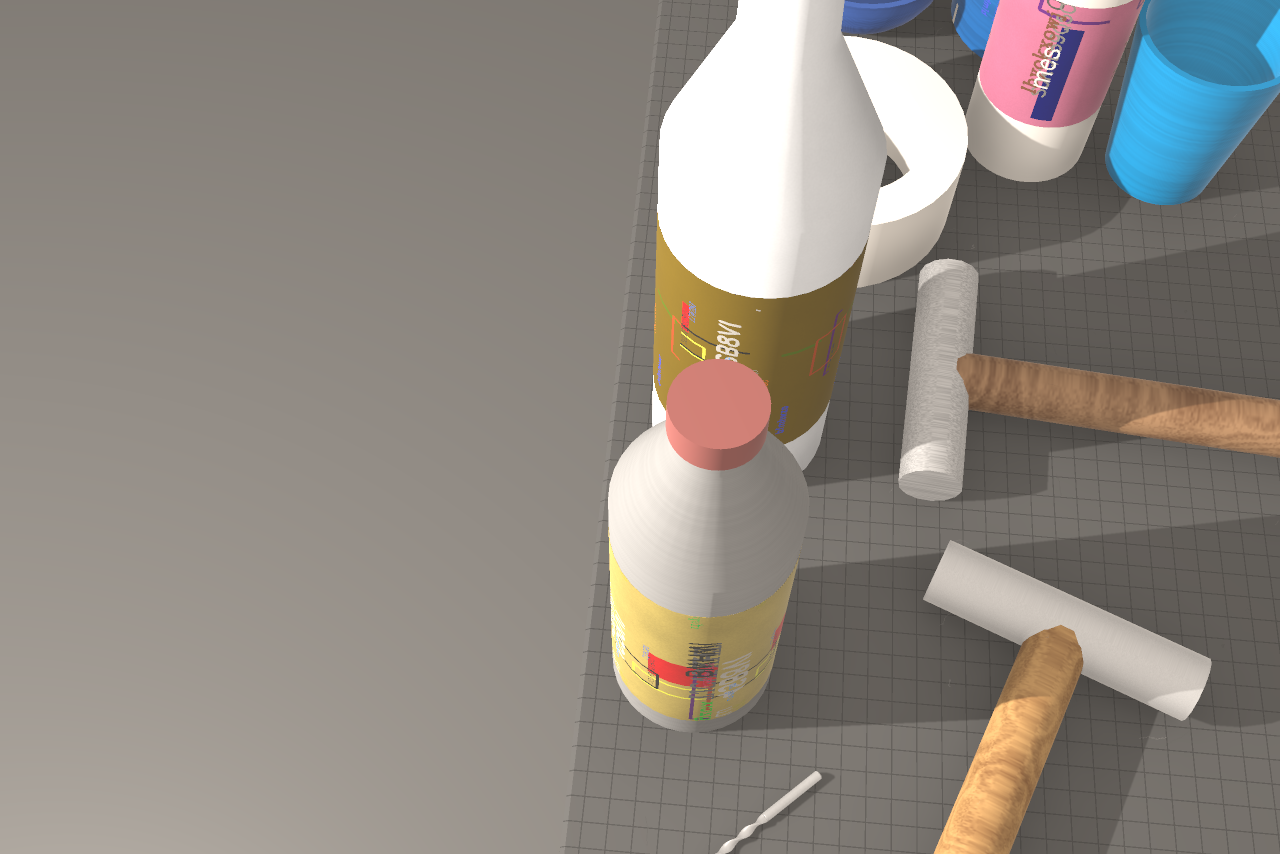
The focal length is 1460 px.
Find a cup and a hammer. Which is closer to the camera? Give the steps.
Cup: pixel (1183, 110), depth ≈ 64.4 cm
Hammer: pixel (1044, 684), depth ≈ 56.3 cm
Depths: 56.3 < 64.4
Closer to the camera: hammer
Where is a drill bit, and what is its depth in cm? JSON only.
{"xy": [773, 811], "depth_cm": 56.0}
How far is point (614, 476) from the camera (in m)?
0.472
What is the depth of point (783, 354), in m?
0.533
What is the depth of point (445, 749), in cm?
137.0
